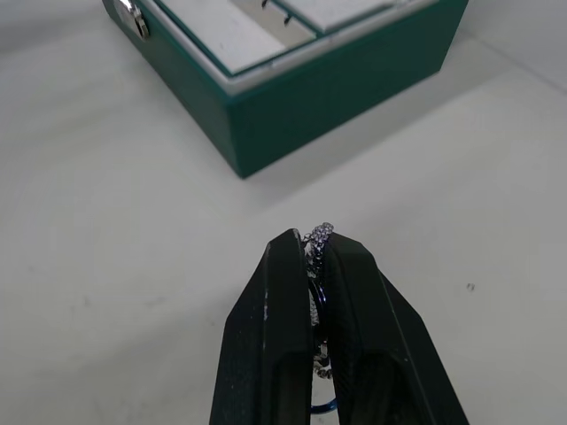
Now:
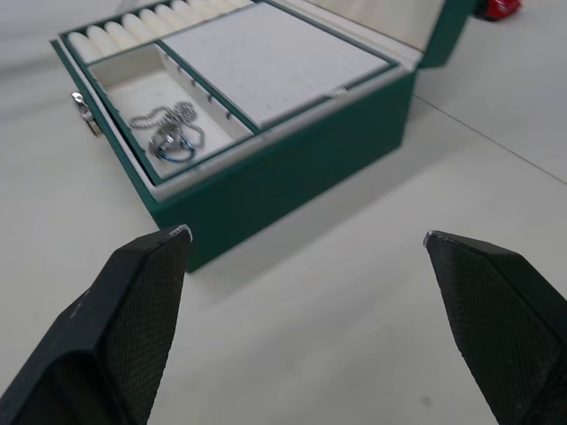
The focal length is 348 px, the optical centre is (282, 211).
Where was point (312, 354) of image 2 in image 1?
[372, 248]
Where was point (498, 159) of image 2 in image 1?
[534, 86]
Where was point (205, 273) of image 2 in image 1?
[259, 179]
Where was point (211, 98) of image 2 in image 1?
[266, 3]
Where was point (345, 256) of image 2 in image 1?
[393, 167]
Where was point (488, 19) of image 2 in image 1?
out of view
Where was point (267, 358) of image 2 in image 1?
hidden
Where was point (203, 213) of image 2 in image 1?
[268, 114]
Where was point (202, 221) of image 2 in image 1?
[265, 123]
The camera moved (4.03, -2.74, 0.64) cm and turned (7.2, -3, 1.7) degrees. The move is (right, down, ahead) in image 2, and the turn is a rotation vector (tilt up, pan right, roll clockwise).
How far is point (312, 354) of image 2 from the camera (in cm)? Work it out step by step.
Same point in image 1: (372, 248)
Lens distortion: small
With the camera's turn undone = (372, 248) rotated by (-7.2, 3, -1.7) degrees = (396, 291)
Shift in x = 396 - 312 = 84 px
Pixels from centre = 396 - 282 = 114 px
Depth = (focal length * move right - pixels from centre * move ahead) / shift = (348 * 4.03 - 114 * 0.64) / 84 = (1402.44 - 72.96) / 84 = 1329.48 / 84 = 15.8 cm
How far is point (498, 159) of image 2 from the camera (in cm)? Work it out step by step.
Same point in image 1: (534, 86)
Lens distortion: small
With the camera's turn undone = (534, 86) rotated by (-7.2, 3, -1.7) degrees = (549, 122)
Shift in x = 549 - 498 = 51 px
Pixels from centre = 549 - 282 = 267 px
Depth = (focal length * move right - pixels from centre * move ahead) / shift = (348 * 4.03 - 267 * 0.64) / 51 = (1402.44 - 170.88) / 51 = 1231.56 / 51 = 24.1 cm
